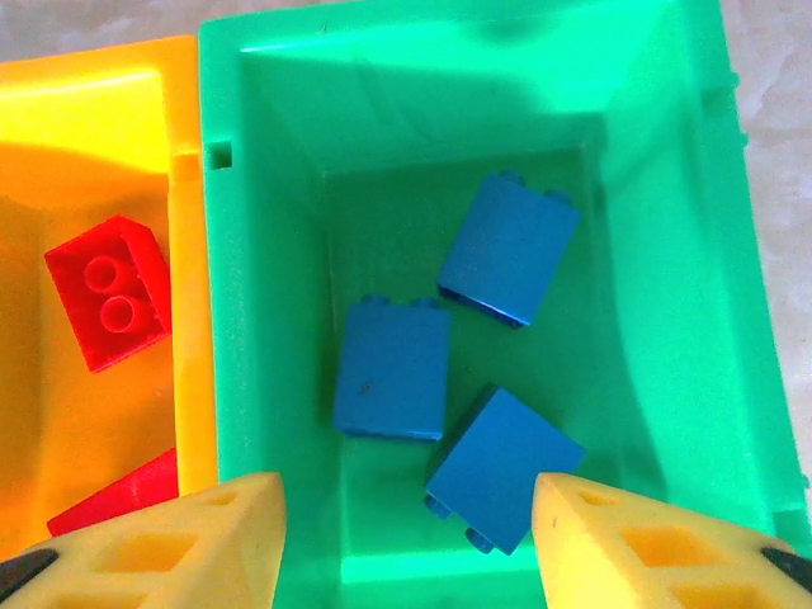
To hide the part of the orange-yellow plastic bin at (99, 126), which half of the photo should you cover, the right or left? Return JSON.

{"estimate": "left"}

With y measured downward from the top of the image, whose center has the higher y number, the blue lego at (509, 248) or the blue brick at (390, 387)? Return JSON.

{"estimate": "the blue brick"}

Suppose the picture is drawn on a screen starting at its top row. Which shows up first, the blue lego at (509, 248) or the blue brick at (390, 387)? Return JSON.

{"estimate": "the blue lego"}

